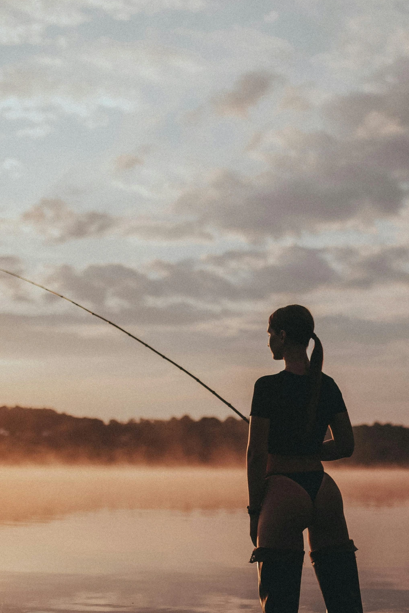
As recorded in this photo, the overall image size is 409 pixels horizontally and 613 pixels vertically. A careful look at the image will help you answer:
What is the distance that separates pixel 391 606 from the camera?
8.87 metres

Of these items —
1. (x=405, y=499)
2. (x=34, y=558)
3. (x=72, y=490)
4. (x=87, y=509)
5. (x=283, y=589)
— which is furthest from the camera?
(x=72, y=490)

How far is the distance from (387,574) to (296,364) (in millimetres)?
7570

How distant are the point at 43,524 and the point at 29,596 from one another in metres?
10.1

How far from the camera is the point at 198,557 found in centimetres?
1321

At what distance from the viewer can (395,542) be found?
52.1ft

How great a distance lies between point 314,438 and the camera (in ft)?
15.9

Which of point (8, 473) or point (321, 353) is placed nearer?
point (321, 353)

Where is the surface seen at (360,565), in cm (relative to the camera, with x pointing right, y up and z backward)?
(221, -369, -1272)

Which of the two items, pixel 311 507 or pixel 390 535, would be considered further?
pixel 390 535

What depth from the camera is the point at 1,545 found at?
14630mm

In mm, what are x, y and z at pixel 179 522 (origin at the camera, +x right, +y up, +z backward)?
(-565, -4882, -19975)

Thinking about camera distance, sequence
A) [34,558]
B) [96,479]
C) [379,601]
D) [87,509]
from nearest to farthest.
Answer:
[379,601] < [34,558] < [87,509] < [96,479]

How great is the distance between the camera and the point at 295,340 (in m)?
4.95

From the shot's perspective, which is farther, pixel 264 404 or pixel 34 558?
pixel 34 558

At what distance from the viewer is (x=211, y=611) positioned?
8.56 metres

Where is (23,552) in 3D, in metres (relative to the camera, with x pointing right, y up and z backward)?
(-2.80, -3.81, -13.62)

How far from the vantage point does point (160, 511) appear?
2384 cm

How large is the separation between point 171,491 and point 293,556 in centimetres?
3558

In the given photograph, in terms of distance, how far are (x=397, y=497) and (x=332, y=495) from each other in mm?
30998

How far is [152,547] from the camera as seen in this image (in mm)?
14535

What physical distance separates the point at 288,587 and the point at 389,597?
5.35 meters

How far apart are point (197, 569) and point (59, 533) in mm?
5924
